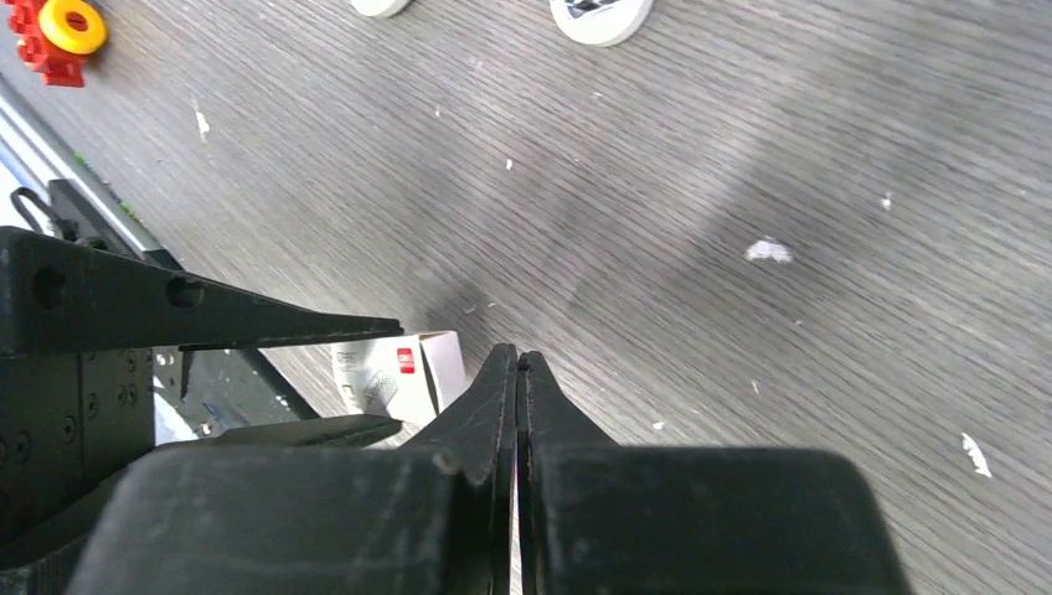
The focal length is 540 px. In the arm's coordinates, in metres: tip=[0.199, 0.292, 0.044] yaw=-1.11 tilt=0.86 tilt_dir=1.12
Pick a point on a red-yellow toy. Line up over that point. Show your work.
Red-yellow toy: at (52, 42)
Spot straight below the gripper: (575, 332)
Error right in the image ≈ -0.323 m
Error up in the image ≈ 0.120 m
Image right, in the arm's axes = (cos(yaw), sin(yaw)) = (cos(-1.11), sin(-1.11)) = (0.445, -0.896)
Image up, in the arm's axes = (-sin(yaw), cos(yaw)) = (0.896, 0.445)
Move = error right × image right + error up × image up = -0.323 × (0.445, -0.896) + 0.120 × (0.896, 0.445) = (-0.036, 0.343) m
New position = tip + move = (0.199, 0.292) + (-0.036, 0.343) = (0.163, 0.635) m
Distance to move = √((-0.036)² + 0.343²) = 0.345 m
Lined up before moving (within 0.02 m)? 0.345 ≥ 0.02, so no
